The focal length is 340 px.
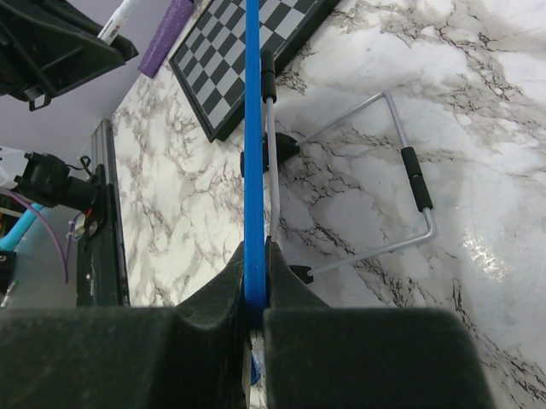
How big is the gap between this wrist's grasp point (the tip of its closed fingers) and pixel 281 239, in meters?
0.183

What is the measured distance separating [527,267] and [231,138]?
35.2 cm

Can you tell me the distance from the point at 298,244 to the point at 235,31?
365 mm

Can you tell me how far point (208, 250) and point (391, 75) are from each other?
0.899 feet

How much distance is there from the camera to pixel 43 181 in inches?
23.74

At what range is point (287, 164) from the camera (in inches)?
14.24

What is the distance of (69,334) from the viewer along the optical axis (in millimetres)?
32

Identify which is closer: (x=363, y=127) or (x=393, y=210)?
(x=393, y=210)

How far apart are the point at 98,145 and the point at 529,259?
893 mm

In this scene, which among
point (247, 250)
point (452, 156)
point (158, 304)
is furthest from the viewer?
point (158, 304)

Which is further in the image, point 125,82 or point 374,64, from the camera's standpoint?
point 125,82

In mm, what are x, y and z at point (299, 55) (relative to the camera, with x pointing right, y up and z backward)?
(30, 187, -413)

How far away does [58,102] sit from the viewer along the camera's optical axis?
32.44 inches

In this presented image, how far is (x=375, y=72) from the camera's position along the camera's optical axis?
0.325 m

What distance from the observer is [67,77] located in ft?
0.970

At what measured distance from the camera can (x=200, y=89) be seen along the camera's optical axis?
20.36 inches

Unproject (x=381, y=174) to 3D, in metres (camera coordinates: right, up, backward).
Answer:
(0.090, 0.027, -0.283)

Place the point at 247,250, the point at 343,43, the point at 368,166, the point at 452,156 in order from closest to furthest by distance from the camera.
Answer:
the point at 247,250, the point at 452,156, the point at 368,166, the point at 343,43

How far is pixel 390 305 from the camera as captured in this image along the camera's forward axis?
242 mm

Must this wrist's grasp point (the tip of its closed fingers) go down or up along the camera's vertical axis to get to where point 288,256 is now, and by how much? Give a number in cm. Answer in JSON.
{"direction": "down", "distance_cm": 2.8}

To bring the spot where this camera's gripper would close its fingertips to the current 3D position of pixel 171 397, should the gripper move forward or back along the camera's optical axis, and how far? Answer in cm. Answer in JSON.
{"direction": "back", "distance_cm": 11.3}

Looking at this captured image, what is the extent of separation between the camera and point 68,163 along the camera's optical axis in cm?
94.3

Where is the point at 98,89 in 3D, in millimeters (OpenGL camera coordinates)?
(-444, 295, -832)

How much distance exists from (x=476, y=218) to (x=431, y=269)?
0.046 m

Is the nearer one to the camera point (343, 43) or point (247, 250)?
point (247, 250)

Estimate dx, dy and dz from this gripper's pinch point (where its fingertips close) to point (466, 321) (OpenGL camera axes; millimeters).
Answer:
(126, -53, -59)

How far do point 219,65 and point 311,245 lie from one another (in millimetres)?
337
